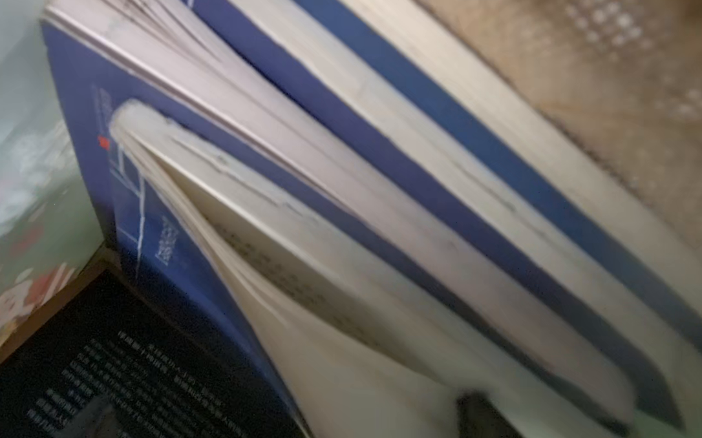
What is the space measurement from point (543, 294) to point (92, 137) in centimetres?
10.0

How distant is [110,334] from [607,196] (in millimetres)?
199

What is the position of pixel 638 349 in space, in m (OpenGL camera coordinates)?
(0.051, -0.021, -0.090)

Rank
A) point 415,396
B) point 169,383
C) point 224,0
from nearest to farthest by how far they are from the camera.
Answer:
point 224,0 < point 415,396 < point 169,383

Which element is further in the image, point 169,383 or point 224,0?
point 169,383

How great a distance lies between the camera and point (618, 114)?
2.55 inches

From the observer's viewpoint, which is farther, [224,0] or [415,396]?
[415,396]

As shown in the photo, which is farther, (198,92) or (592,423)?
(592,423)

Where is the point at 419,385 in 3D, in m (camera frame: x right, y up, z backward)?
(0.012, -0.030, -0.091)

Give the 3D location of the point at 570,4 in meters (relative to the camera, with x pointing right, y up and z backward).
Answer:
(0.025, 0.024, -0.054)

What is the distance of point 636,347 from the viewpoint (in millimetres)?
90

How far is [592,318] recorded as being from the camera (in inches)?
3.45

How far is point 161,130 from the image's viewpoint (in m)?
0.08

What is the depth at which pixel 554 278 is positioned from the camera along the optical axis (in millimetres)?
83

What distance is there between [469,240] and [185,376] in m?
0.18

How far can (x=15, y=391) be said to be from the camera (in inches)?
5.95

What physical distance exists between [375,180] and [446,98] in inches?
0.70

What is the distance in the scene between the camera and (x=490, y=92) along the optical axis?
7.2 cm

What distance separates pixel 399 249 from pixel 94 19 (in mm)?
65

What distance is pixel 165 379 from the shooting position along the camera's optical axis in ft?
0.66

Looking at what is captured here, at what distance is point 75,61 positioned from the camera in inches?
2.84

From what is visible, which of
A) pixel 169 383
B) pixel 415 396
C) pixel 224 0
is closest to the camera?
pixel 224 0
